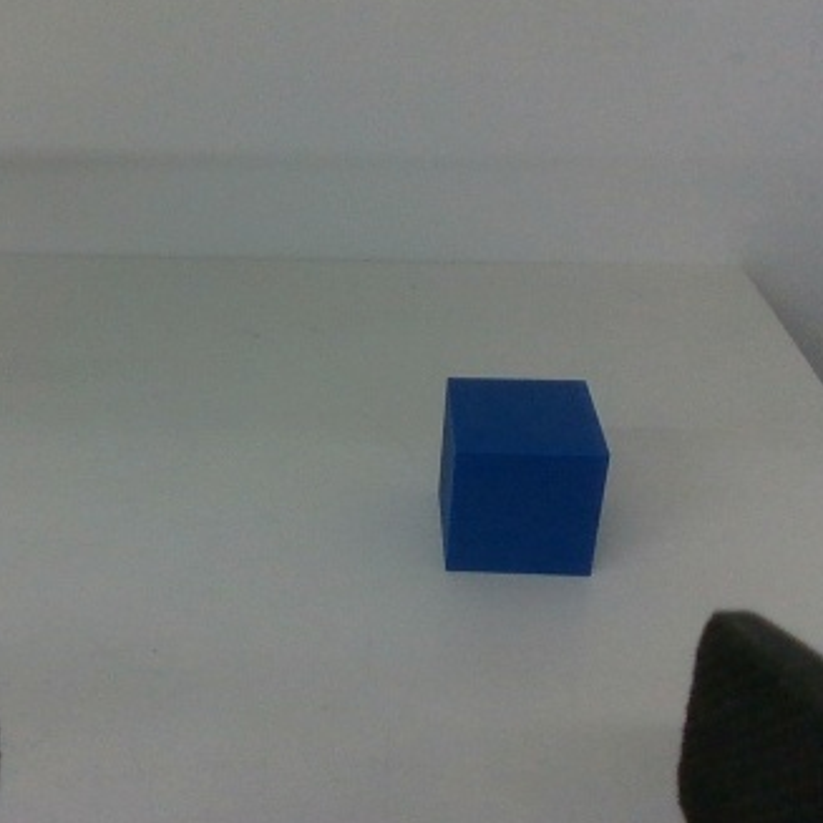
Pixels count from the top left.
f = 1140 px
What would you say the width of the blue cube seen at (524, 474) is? around 5.2 centimetres
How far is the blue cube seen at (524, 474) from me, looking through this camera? around 36.7 centimetres
